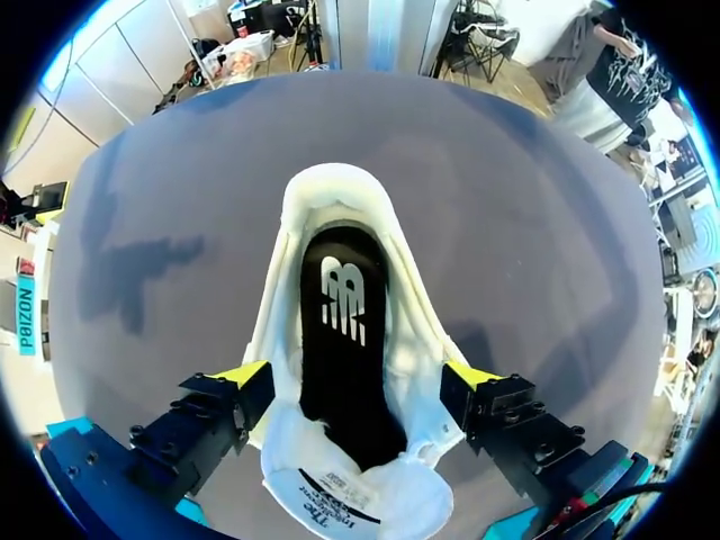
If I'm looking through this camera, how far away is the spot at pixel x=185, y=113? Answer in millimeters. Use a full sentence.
The camera sees the spot at pixel x=185, y=113 at a depth of 245 mm.
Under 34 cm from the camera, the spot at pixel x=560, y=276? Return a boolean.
True
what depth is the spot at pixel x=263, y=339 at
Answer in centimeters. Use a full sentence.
From where the picture was taken, the spot at pixel x=263, y=339 is about 10.6 cm away.
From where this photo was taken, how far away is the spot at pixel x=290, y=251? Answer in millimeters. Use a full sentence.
The distance between the lens and the spot at pixel x=290, y=251 is 117 mm.
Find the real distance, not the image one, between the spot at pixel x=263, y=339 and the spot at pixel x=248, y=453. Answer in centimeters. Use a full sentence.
The spot at pixel x=263, y=339 and the spot at pixel x=248, y=453 sit about 17.7 cm from each other.
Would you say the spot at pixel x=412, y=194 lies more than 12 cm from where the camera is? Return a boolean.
True
